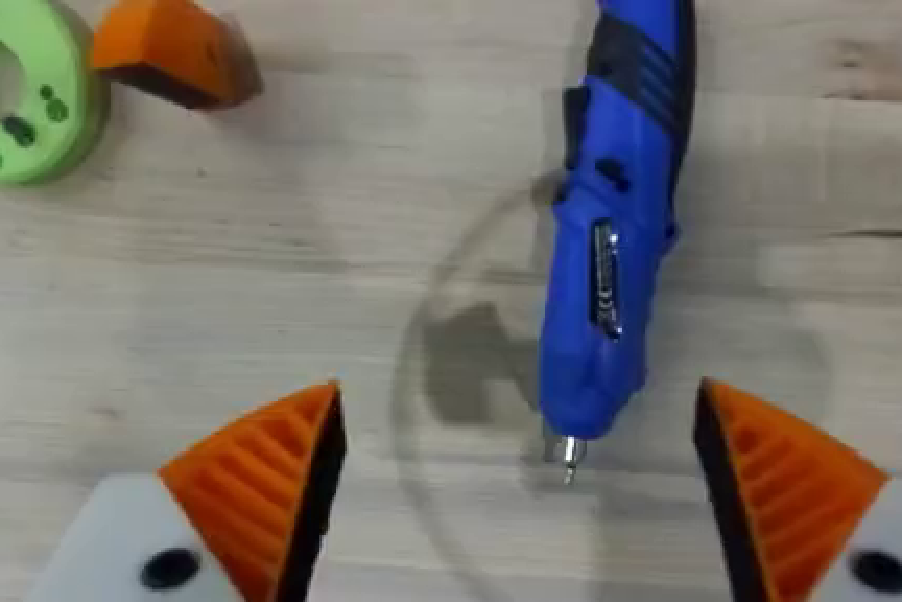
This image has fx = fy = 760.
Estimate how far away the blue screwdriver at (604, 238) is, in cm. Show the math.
True size ~ 5.1 cm
Endpoints: (557, 234), (673, 245)
Apparent size = sqrt((673 - 557)**2 + (245 - 234)**2) = 117 px
Distance from the camera = focal length * true size / apparent size = 760 * 5.1 / 117 = 33.1 cm
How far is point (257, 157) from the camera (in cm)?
35.7
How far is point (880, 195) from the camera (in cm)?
34.9
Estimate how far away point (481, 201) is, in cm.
35.6
